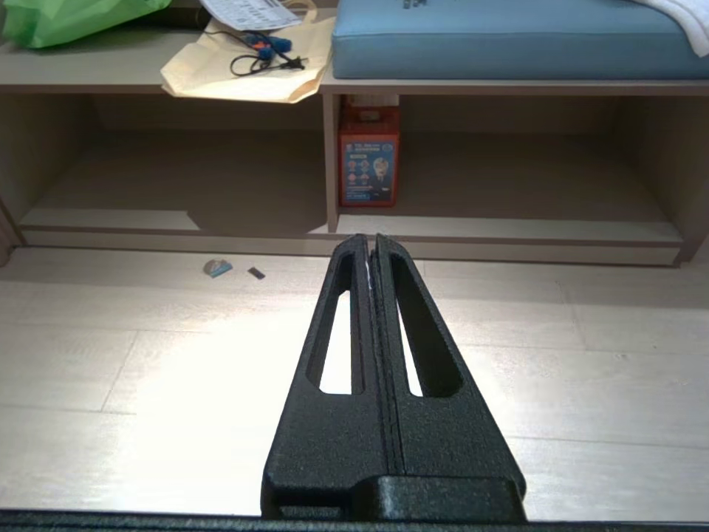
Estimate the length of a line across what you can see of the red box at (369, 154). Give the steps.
Real size ~ 22.8 cm
Edges: (369, 107), (369, 205)
Apparent size = 205 - 107 = 98 px
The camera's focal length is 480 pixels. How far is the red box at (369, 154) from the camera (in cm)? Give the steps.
Distance = focal length * real size / apparent size = 480 * 22.8 / 98 = 111.7 cm
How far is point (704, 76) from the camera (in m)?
0.85
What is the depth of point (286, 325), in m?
1.00
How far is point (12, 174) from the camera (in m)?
1.14
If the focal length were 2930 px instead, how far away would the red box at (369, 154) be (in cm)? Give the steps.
Distance = focal length * real size / apparent size = 2930 * 22.8 / 98 = 681.7 cm
